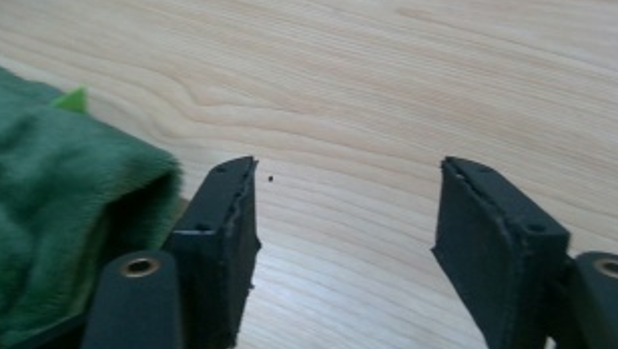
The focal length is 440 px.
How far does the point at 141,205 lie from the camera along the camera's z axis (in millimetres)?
178

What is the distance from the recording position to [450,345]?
14.5cm

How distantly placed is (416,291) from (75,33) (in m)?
0.270

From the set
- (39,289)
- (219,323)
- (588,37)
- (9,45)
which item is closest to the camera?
(219,323)

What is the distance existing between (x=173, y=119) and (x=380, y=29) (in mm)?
123

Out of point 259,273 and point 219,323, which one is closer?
point 219,323

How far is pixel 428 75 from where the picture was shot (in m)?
0.215

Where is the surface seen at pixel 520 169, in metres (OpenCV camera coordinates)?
(0.086, -0.002, 0.177)

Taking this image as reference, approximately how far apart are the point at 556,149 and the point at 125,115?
20.9cm

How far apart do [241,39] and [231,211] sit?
19.7cm

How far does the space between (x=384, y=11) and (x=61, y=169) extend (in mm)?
187

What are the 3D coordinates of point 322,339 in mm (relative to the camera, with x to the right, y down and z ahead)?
(5, 57, 152)

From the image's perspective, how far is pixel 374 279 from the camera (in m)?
0.162

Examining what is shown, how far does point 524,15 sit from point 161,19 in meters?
0.218

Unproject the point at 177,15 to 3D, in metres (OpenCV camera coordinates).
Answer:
(-0.085, -0.104, 0.280)

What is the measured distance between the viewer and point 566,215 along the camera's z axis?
0.534 ft

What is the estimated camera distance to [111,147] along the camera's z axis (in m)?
0.159

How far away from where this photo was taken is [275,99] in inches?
8.78

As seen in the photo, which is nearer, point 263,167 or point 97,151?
point 97,151

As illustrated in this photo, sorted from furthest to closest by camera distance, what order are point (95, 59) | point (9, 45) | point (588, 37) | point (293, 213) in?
1. point (9, 45)
2. point (95, 59)
3. point (588, 37)
4. point (293, 213)

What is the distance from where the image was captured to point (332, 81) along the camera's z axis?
8.81 inches

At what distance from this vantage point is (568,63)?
0.205 metres

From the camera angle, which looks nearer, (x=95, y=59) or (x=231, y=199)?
(x=231, y=199)
